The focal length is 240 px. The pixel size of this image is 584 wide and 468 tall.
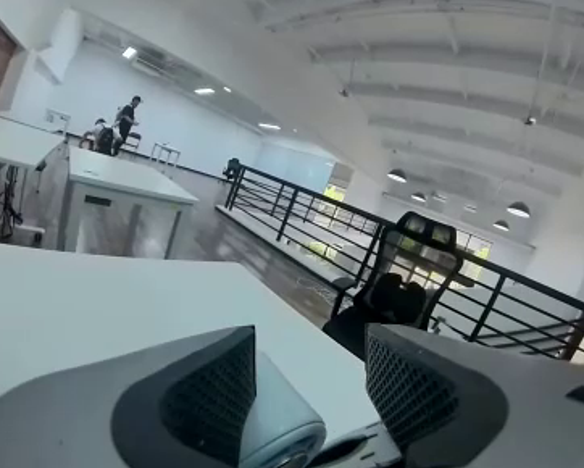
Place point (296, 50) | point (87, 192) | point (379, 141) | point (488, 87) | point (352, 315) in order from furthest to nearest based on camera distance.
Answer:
point (379, 141) → point (296, 50) → point (488, 87) → point (352, 315) → point (87, 192)

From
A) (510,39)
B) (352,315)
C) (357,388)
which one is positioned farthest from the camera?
(510,39)

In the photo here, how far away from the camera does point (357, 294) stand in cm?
151.4

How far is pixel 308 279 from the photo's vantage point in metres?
2.929

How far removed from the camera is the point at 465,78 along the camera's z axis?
2912 millimetres

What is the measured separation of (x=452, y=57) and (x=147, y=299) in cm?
410.7

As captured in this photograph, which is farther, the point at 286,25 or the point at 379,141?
the point at 379,141

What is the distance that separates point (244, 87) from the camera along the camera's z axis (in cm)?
351.5

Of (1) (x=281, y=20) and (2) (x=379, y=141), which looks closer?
(1) (x=281, y=20)

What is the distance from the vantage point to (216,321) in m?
0.412

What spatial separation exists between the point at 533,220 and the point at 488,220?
44.00 inches

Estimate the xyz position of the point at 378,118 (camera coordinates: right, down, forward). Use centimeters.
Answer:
(212.0, -283.9, 540.8)

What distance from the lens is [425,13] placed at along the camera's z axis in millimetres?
2012

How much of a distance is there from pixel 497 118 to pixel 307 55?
3799 mm

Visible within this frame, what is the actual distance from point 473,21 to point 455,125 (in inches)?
115.60

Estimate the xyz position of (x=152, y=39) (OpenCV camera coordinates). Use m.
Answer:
(-1.842, -2.443, 2.361)

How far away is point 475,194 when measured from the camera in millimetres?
5009

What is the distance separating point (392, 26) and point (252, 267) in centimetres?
366.5

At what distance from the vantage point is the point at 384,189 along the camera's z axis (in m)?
5.614

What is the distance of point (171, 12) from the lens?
2312mm

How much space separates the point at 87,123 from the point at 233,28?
11.751 feet

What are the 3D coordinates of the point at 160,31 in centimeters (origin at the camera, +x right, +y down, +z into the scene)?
(-176.2, -257.8, 237.0)
